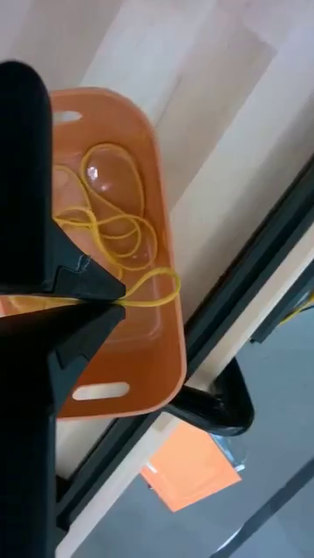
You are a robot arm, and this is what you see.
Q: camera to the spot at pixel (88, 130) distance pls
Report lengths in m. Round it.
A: approx. 0.15m
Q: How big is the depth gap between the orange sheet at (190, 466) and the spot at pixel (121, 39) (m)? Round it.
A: approx. 0.82m
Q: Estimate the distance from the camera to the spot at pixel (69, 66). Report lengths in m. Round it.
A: approx. 0.17m
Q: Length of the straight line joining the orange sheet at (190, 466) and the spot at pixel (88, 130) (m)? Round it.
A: approx. 1.11m
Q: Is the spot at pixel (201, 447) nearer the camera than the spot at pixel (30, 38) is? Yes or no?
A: no
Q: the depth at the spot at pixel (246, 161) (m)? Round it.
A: approx. 0.17m
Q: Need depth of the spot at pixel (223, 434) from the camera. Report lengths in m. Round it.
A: approx. 0.18m
